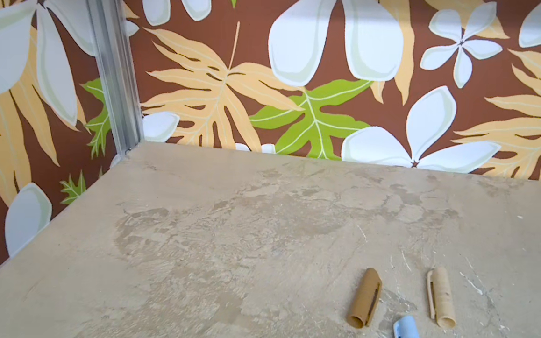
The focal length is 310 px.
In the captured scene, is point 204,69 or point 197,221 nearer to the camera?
point 197,221

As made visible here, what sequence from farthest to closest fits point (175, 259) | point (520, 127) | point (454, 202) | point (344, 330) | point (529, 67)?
point (520, 127), point (529, 67), point (454, 202), point (175, 259), point (344, 330)

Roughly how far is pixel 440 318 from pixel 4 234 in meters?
0.435

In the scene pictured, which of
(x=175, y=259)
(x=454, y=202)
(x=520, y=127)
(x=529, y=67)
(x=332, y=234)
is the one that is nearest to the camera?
(x=175, y=259)

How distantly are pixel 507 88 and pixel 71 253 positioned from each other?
0.568 m

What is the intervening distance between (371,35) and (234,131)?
0.241 m

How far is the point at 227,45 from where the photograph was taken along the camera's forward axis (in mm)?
474

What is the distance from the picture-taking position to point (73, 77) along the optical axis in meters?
0.423

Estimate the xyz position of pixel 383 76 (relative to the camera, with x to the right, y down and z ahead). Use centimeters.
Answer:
(16.0, -12.1, 46.6)

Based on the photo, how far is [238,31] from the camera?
46.5cm

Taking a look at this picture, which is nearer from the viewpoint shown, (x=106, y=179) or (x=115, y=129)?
(x=106, y=179)

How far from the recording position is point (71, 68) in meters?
0.420

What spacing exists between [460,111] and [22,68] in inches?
22.07

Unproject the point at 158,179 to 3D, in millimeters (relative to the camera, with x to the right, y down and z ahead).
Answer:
(-149, 14, 413)

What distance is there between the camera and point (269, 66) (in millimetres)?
480

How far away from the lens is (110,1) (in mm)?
451

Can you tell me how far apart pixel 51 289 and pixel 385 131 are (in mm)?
462

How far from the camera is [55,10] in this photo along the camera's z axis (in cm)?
38.9

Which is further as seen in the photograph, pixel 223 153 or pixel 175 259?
pixel 223 153

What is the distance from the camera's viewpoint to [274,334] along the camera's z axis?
0.231 m

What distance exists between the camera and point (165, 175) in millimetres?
422

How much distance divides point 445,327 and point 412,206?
0.165 m

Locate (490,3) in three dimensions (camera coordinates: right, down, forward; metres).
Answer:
(0.270, -0.189, 0.413)
